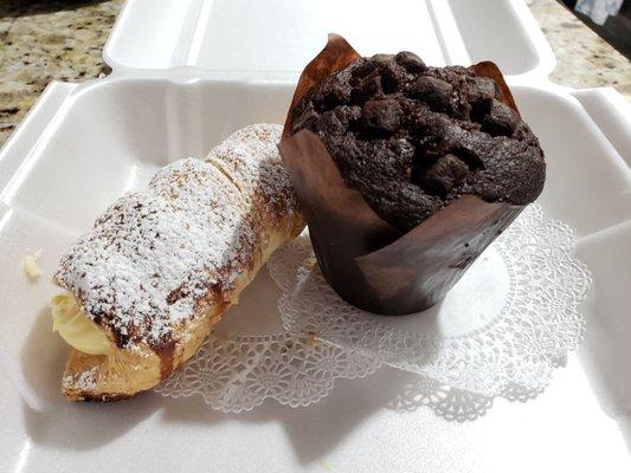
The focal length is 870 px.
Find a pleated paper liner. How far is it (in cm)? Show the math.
Location: (366, 235)
Edge pixels: (293, 98), (444, 295)
Span in the image = sqrt((444 - 293)**2 + (295 - 98)**2) = 248 px
True span ~ 8.1 cm
Depth = focal length * true span / span in the image = 870 * 8.1 / 248 = 28.4 cm
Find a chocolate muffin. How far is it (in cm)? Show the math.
Location: (422, 137)
Edge pixels: (298, 102), (545, 173)
Span in the image = sqrt((545 - 298)**2 + (173 - 102)**2) = 257 px
True span ~ 8.2 cm
Depth = focal length * true span / span in the image = 870 * 8.2 / 257 = 27.8 cm
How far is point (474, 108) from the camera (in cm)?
28.9
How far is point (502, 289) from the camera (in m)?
0.326
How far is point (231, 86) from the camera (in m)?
0.383
